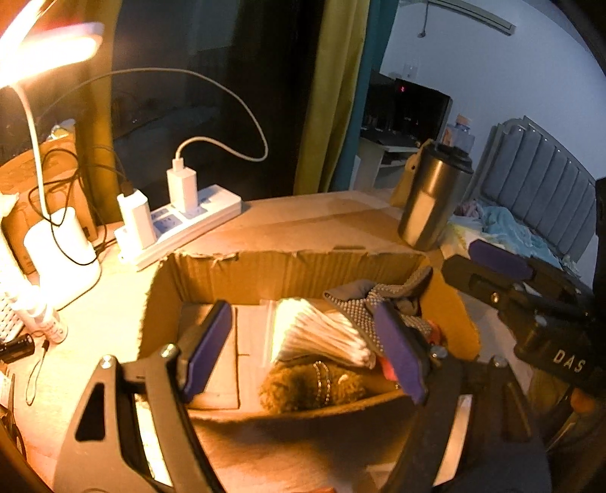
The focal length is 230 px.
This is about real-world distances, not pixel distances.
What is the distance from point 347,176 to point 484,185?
4.545ft

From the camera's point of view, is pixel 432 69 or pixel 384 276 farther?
pixel 432 69

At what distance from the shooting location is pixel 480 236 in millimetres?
294

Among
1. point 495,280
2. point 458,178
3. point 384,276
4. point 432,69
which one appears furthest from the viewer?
point 432,69

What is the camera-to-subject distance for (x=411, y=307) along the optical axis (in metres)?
0.21

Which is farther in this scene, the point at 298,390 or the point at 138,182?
the point at 138,182

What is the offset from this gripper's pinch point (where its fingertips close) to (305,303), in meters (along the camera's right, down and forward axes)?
(0.004, 0.016, 0.068)

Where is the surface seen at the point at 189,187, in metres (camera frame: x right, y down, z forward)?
(-0.149, -0.077, 0.277)

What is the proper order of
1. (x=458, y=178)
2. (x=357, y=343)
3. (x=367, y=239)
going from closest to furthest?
1. (x=357, y=343)
2. (x=458, y=178)
3. (x=367, y=239)

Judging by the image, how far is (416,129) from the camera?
1.36 metres

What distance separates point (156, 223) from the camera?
264 millimetres

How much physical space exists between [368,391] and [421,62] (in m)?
2.12

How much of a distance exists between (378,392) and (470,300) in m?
0.22

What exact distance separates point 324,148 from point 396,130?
3.286 ft

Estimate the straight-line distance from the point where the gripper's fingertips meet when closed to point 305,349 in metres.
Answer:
0.05

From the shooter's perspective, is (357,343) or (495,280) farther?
(357,343)

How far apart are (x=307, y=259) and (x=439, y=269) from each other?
24.3 centimetres

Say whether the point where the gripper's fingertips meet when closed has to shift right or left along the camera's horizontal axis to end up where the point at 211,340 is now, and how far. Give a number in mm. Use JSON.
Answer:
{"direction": "left", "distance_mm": 37}

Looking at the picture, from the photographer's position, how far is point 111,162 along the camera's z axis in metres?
0.28

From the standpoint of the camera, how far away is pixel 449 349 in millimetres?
177

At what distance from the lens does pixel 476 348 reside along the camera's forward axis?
0.14m

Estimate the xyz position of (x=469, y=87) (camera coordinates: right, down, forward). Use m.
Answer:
(1.332, -1.249, 1.144)

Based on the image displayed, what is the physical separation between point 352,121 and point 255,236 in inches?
30.61

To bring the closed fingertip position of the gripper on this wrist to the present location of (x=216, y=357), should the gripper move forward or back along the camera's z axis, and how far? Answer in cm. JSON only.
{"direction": "back", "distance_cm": 4.1}

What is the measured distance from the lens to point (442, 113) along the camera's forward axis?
1199 mm

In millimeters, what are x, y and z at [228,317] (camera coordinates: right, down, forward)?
(-37, 36, 108)

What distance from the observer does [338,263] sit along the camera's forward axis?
0.21 metres
